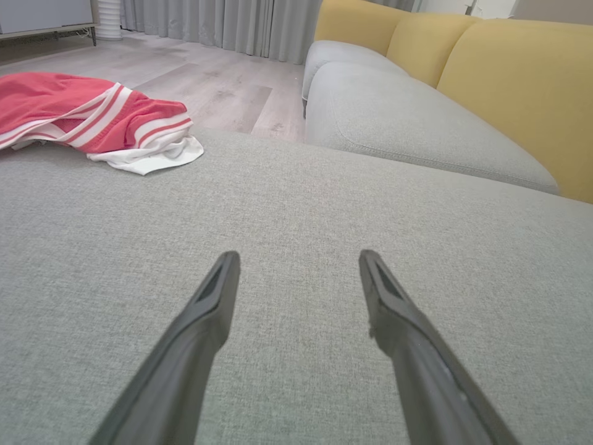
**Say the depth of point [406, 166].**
~44.4 centimetres

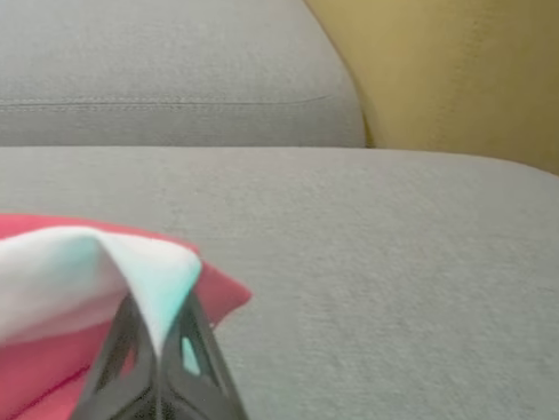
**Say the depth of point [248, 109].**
~51.3 centimetres

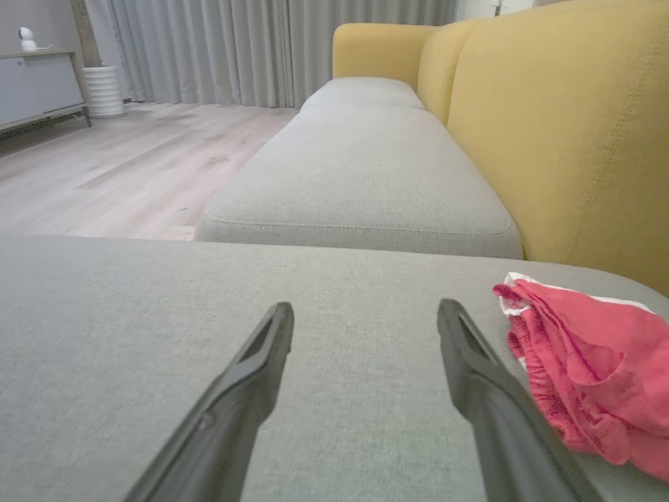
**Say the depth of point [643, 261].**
~49.3 centimetres

